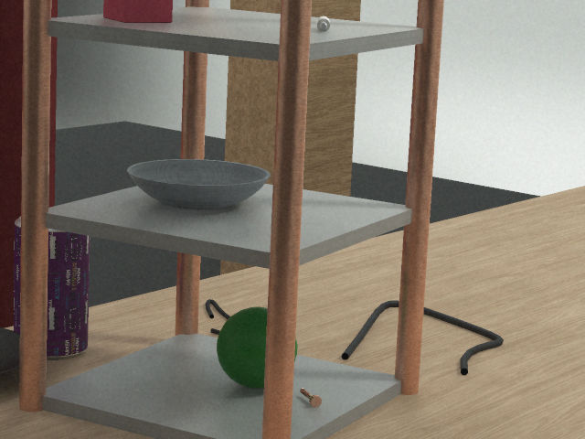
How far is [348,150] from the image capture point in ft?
15.01

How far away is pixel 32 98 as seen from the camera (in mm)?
1197

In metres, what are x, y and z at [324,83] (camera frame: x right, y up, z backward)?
(0.092, 0.384, -4.431)

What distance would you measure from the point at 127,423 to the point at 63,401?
0.204 feet

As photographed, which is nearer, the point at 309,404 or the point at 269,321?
the point at 269,321

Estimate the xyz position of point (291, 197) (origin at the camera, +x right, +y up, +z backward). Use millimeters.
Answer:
(-1, 16, -1100)

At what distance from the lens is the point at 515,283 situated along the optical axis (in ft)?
5.70

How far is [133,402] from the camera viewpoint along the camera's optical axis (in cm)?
124.6

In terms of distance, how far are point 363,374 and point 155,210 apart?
9.48 inches

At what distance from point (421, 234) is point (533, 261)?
0.57 m

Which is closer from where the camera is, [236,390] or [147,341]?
[236,390]

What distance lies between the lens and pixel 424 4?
1.27 metres

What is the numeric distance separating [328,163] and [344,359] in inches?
121.92

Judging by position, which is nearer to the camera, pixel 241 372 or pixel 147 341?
pixel 241 372

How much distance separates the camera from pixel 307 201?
1.31 m

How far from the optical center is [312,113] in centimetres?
440.8

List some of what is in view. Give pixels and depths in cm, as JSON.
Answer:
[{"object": "bowl", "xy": [198, 176], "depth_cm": 132.8}]

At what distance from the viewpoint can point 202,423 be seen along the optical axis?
1.21 metres
